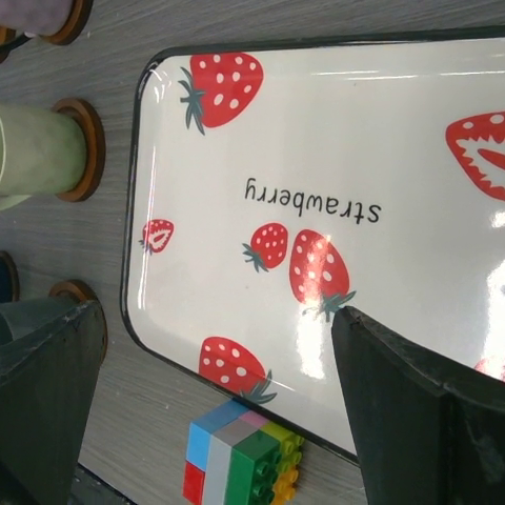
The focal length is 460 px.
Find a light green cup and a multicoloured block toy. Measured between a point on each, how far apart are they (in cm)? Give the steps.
Light green cup: at (25, 141), depth: about 41.1 cm
Multicoloured block toy: at (242, 458), depth: about 29.9 cm
Difference across the image: about 30.6 cm
Depth difference = 41.1 - 29.9 = 11.2 cm
Total distance = sqrt(difference across the image^2 + depth difference^2) = sqrt(30.6^2 + 11.2^2) = 32.6 cm
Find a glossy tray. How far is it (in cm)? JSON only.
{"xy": [412, 179], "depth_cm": 27.1}
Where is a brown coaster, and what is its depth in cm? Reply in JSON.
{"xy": [75, 107], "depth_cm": 46.9}
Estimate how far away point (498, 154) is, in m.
0.241
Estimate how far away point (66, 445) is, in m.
0.114
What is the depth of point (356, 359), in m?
0.122
